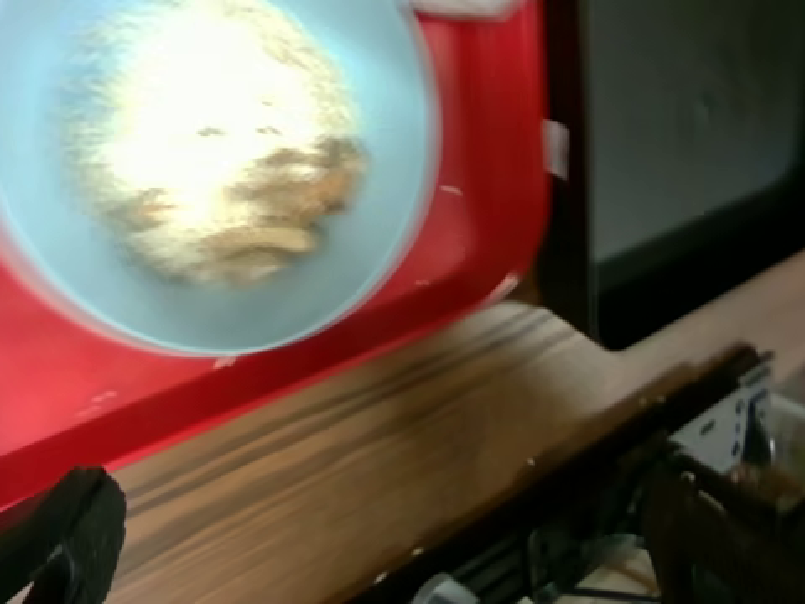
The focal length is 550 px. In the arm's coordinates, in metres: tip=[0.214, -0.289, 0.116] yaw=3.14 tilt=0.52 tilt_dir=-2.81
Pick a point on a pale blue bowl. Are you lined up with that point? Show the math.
Pale blue bowl: pixel (7, 39)
Spot straight below the gripper: (256, 350)
Offset right in the picture ≈ -0.050 m
Offset up in the picture ≈ 0.082 m
Picture right, in the arm's axes = (cos(yaw), sin(yaw)) = (cos(3.14), sin(3.14)) = (-1.000, 0.002)
Picture up, in the arm's axes = (-sin(yaw), cos(yaw)) = (-0.002, -1.000)
Move = offset right × picture right + offset up × picture up = -0.050 × (-1.000, 0.002) + 0.082 × (-0.002, -1.000) = (0.050, -0.082) m
Target = tip + move = (0.214, -0.289) + (0.050, -0.082) = (0.264, -0.371) m
Length of the move = √(0.050² + (-0.082)²) = 0.096 m
Lined up (within 0.02 m)? 0.096 ≥ 0.02, so no
